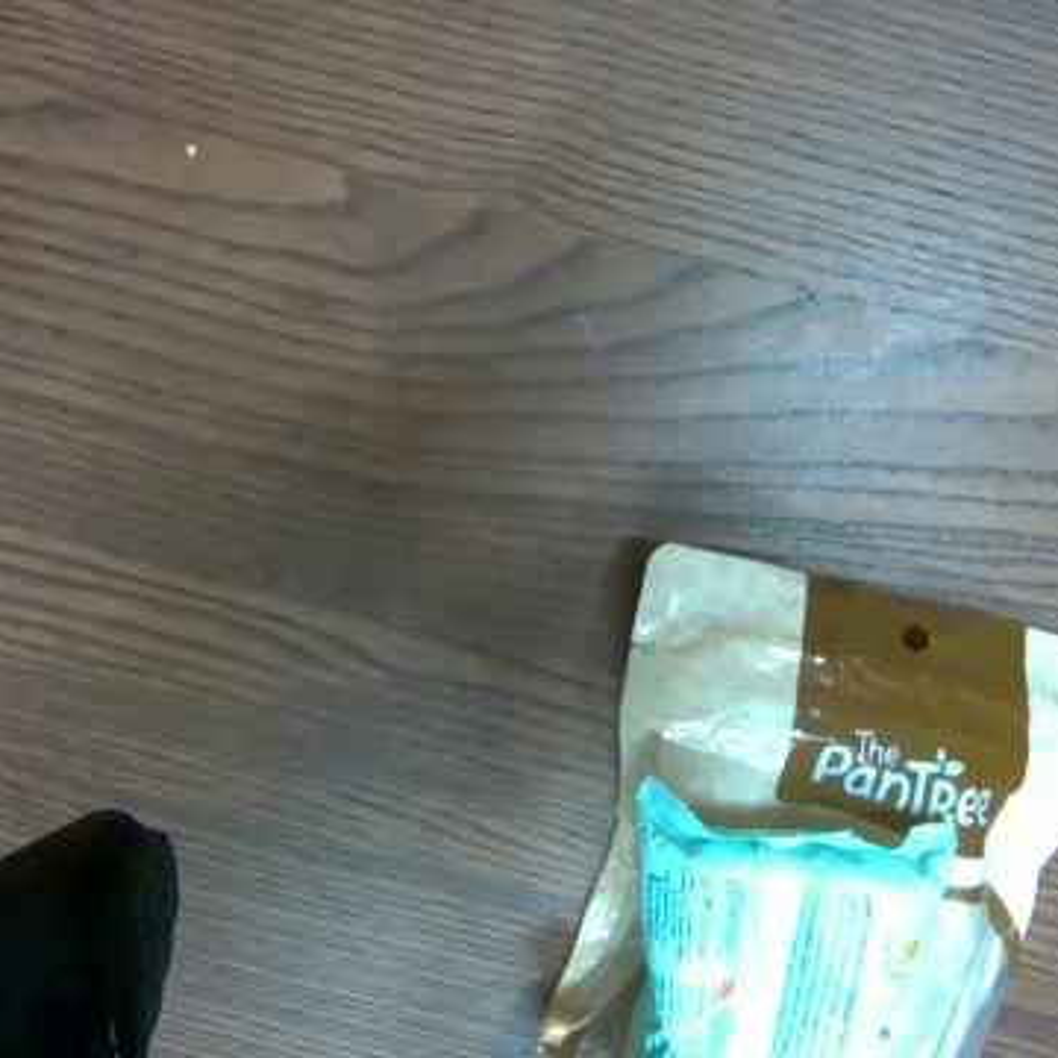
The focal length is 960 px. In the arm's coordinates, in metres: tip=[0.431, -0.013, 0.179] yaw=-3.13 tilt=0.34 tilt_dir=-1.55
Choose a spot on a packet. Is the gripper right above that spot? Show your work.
Packet: pixel (853, 718)
Spot straight below the gripper: (610, 571)
Offset right in the picture ≈ 0.063 m
Offset up in the picture ≈ -0.031 m
Picture right, in the arm's axes = (cos(yaw), sin(yaw)) = (cos(-3.13), sin(-3.13)) = (-1.000, -0.012)
Picture up, in the arm's axes = (-sin(yaw), cos(yaw)) = (0.012, -1.000)
Move = offset right × picture right + offset up × picture up = 0.063 × (-1.000, -0.012) + (-0.031) × (0.012, -1.000) = (-0.063, 0.030) m
New position = tip + move = (0.431, -0.013) + (-0.063, 0.030) = (0.368, 0.017) m
Distance to move = √((-0.063)² + 0.030²) = 0.070 m
Lined up (within 0.02 m)? 0.070 ≥ 0.02, so no
